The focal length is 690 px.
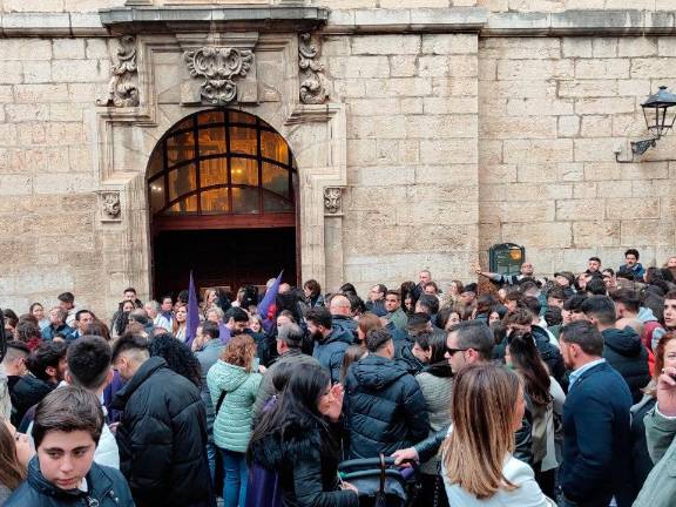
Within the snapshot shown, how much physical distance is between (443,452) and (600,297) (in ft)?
9.04

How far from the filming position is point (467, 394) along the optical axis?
9.83 feet

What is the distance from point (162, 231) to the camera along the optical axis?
12673 mm

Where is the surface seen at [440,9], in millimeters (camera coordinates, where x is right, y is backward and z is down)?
(1572, -10692, -3743)

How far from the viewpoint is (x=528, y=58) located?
1134 centimetres

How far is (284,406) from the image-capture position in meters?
3.56

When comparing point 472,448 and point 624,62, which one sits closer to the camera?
point 472,448

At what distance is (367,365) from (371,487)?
0.85 meters

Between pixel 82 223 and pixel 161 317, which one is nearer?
pixel 161 317

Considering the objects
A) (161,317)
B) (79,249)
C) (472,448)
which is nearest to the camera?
(472,448)

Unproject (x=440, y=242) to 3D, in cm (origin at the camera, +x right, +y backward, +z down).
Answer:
(163, -1110, -18)

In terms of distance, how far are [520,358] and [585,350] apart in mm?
423

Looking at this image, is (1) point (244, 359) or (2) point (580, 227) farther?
(2) point (580, 227)

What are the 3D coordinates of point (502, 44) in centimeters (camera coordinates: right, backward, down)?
(265, -1127, -338)

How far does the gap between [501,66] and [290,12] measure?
357 centimetres

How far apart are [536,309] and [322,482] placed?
361 centimetres

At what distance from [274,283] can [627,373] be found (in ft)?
13.8

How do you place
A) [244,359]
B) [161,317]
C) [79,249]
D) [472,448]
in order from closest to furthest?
[472,448] → [244,359] → [161,317] → [79,249]

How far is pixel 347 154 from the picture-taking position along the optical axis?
1092cm

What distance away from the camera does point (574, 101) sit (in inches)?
453

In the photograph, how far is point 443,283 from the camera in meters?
11.1

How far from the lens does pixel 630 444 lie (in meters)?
4.03

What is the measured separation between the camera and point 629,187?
38.6 ft
